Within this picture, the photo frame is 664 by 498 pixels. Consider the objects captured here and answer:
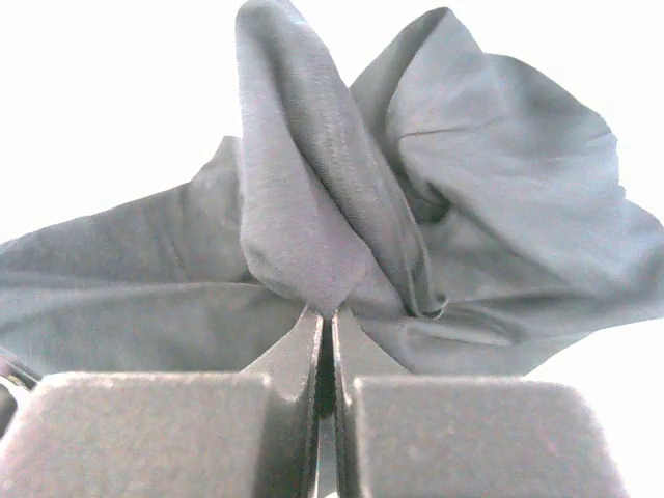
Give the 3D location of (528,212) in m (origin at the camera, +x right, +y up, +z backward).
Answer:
(0.093, 0.020, -0.192)

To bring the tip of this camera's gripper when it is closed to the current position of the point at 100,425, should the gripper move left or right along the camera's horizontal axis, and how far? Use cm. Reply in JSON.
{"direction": "left", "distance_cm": 1.7}

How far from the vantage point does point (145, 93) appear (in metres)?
0.33

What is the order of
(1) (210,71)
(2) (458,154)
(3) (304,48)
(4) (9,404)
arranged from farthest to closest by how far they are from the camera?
1. (4) (9,404)
2. (1) (210,71)
3. (2) (458,154)
4. (3) (304,48)

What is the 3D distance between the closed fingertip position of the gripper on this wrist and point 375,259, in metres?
0.03

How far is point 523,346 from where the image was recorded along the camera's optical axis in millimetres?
202

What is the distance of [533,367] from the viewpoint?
0.678 feet

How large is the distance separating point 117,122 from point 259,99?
0.860 ft

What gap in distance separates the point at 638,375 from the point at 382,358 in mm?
248

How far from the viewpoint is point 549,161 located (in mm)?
203

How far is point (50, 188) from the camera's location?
37.2 cm

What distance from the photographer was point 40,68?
0.36 metres

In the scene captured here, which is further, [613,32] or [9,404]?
[9,404]

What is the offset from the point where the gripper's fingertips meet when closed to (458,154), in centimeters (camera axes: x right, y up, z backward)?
(6.2, 6.7, -4.8)

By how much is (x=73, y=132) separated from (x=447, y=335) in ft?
1.18

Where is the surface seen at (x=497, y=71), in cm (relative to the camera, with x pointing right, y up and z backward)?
(8.6, 9.5, -21.0)

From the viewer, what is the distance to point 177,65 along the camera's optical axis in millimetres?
319

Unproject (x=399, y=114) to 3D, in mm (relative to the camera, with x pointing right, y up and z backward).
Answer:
(34, 69, -203)

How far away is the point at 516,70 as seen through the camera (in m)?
0.21

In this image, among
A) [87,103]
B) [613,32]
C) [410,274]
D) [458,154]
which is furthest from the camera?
[87,103]

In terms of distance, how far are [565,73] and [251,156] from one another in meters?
0.21

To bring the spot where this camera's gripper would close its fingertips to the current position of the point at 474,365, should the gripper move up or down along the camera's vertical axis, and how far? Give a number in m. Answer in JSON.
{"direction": "down", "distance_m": 0.034}

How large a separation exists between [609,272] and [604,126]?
0.08m

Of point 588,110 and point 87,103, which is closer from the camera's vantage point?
point 588,110

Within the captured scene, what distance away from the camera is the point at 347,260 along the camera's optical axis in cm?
14.1

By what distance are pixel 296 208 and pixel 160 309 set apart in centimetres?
13.8

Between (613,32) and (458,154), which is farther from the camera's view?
(613,32)
